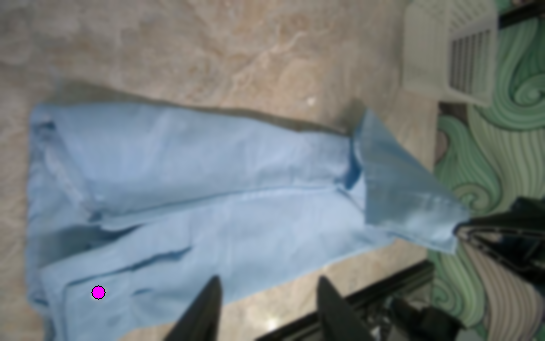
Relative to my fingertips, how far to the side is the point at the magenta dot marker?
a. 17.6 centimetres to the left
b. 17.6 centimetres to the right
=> a
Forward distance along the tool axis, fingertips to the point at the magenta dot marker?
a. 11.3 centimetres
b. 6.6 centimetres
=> b
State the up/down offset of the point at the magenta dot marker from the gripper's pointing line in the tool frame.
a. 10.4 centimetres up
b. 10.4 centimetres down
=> b
